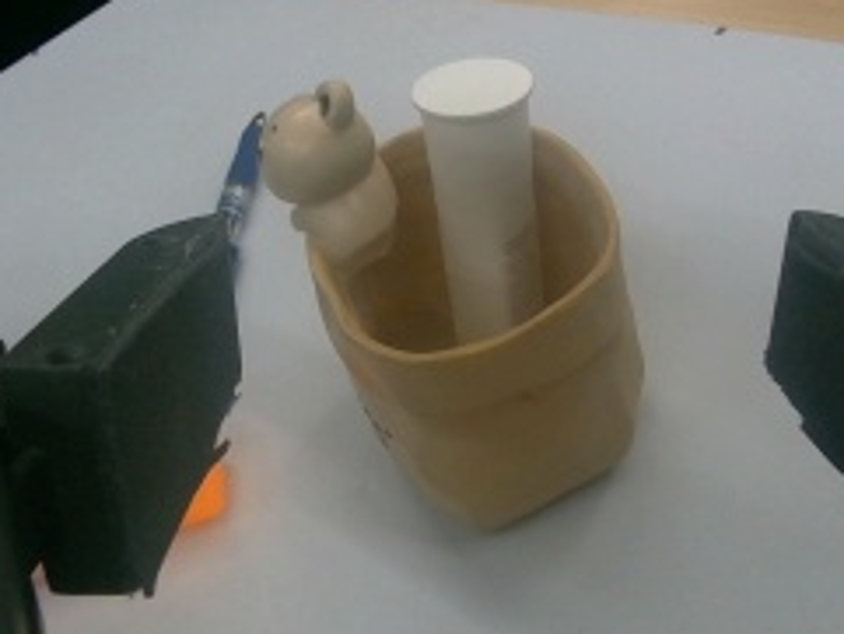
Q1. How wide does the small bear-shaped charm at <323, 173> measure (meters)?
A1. 0.022 m

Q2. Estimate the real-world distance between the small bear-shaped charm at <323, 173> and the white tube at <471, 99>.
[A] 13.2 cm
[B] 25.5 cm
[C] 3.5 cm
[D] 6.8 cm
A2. [C] 3.5 cm

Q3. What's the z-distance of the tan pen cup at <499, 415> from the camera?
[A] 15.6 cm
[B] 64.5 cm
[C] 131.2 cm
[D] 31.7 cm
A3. [A] 15.6 cm

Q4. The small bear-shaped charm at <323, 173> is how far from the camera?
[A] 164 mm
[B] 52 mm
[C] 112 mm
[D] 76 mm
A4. [A] 164 mm

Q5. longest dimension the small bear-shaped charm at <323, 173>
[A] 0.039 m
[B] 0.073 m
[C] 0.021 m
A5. [A] 0.039 m

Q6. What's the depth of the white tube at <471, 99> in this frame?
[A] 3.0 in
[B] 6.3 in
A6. [B] 6.3 in

